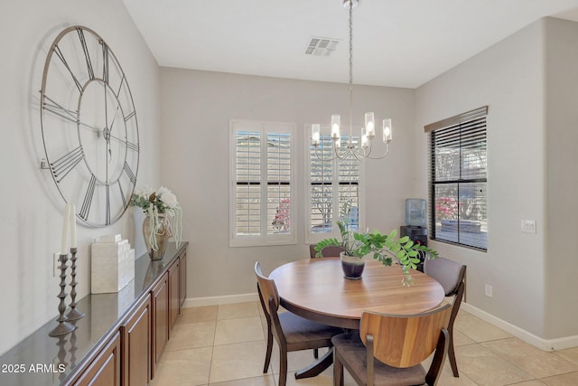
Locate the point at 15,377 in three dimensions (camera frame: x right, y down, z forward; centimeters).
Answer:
(-94, 63, 92)

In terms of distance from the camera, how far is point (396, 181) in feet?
13.6

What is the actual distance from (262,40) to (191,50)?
33.2 inches

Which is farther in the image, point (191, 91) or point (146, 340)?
point (191, 91)

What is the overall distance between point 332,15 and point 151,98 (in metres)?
2.15

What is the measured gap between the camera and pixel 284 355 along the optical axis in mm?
1790

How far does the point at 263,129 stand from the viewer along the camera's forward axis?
3.66m

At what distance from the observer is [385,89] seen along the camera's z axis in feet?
13.5

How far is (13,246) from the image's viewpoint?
1120 millimetres

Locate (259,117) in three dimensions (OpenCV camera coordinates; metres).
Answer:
(-0.40, -1.02, 3.67)

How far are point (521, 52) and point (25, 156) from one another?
3987 millimetres

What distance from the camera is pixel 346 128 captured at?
3955mm

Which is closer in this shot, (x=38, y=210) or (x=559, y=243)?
(x=38, y=210)

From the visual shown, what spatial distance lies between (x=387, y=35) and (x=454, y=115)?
1.47 meters

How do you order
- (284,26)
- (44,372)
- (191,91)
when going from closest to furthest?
1. (44,372)
2. (284,26)
3. (191,91)

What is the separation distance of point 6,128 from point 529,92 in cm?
385

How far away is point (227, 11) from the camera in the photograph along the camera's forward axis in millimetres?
2404

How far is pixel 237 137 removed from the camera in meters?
3.62

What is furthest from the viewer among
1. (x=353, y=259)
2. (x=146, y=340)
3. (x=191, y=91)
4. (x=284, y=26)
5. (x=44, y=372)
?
(x=191, y=91)

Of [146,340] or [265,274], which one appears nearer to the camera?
[146,340]

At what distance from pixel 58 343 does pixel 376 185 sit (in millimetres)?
3805

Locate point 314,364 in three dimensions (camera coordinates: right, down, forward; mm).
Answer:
(205, 1367, 2145)

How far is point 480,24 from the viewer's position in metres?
2.62
